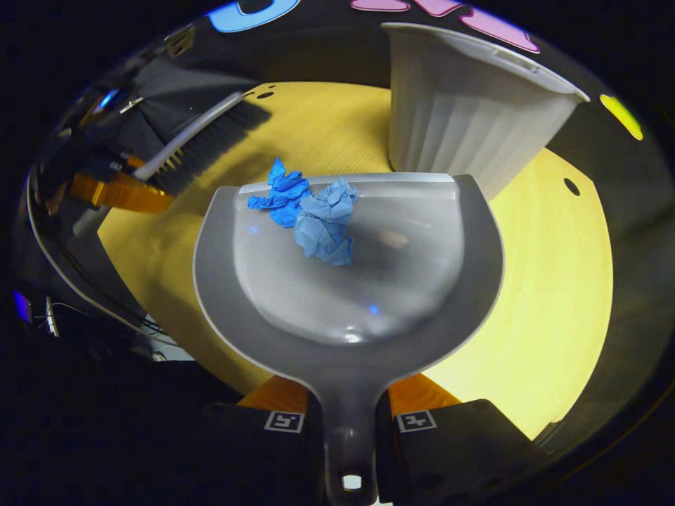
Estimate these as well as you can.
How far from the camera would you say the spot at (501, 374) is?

11.6 centimeters.

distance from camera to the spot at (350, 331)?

13.8 centimeters.

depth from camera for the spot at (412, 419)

5.8 centimeters.

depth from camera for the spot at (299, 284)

15.2 centimeters.

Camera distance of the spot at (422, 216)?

15.3 centimeters.

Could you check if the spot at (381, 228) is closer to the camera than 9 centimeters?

No.

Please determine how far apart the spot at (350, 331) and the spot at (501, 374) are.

13.2 centimeters.

